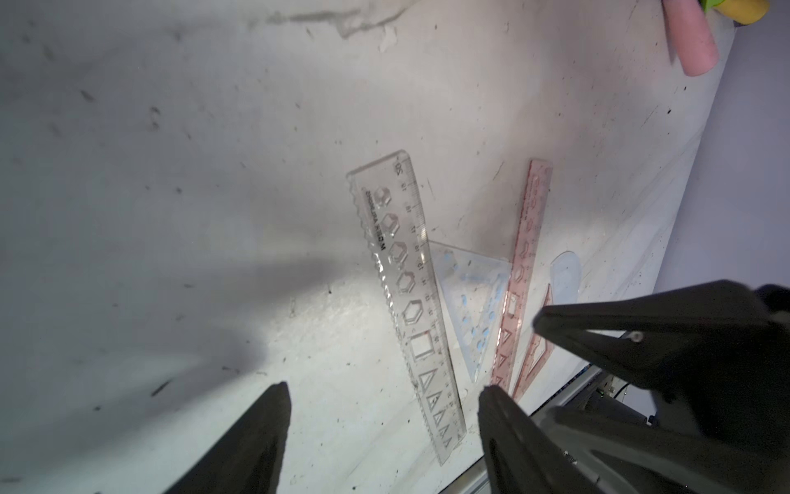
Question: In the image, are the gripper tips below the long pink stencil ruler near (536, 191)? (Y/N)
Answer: Y

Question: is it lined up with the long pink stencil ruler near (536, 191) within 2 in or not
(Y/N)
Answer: N

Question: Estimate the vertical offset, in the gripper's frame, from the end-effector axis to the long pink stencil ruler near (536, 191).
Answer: up: 3.1 cm

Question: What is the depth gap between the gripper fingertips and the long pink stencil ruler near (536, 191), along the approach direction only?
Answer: 12.6 cm

